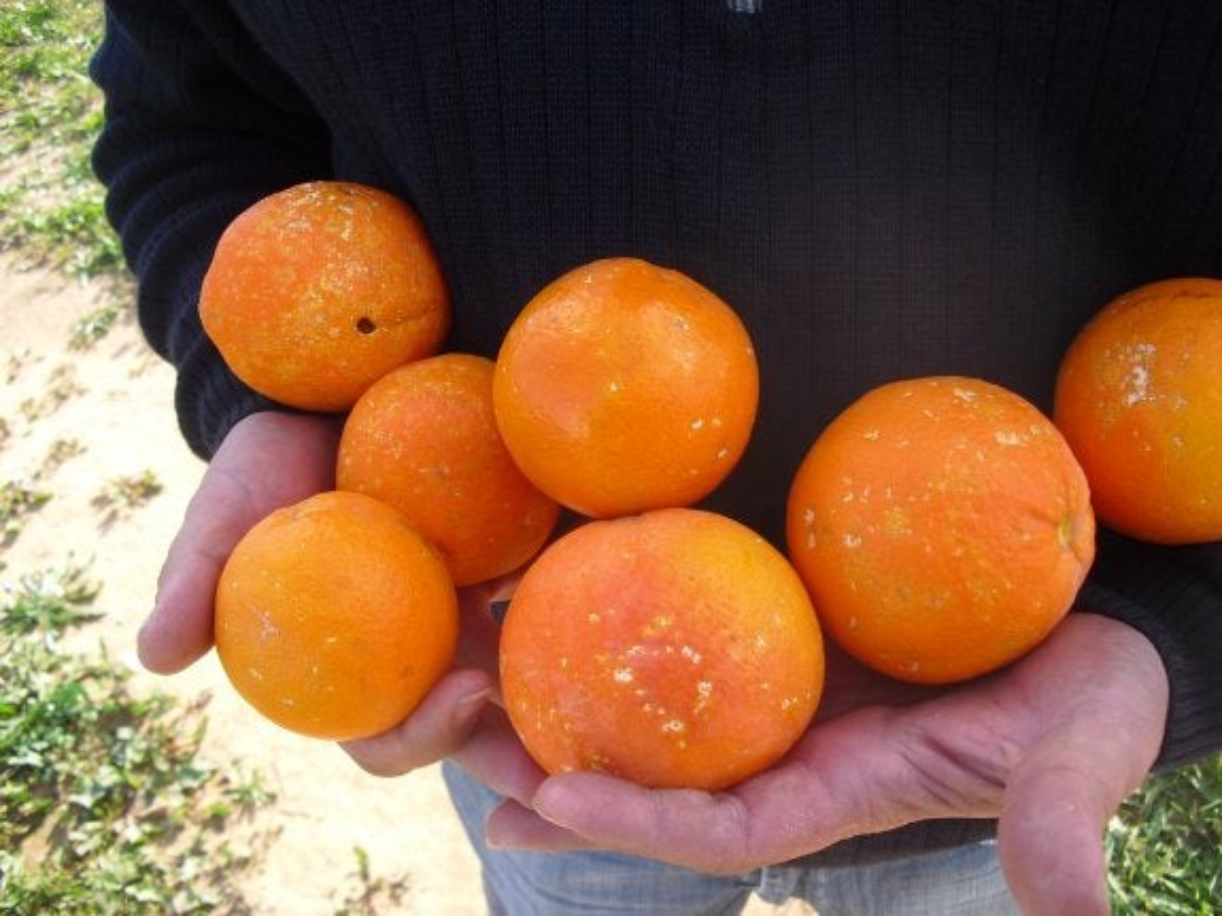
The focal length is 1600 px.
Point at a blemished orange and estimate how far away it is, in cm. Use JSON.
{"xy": [659, 653], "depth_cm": 43.5}
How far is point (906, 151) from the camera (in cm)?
46.9
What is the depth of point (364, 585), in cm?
46.3
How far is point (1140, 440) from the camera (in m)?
0.462
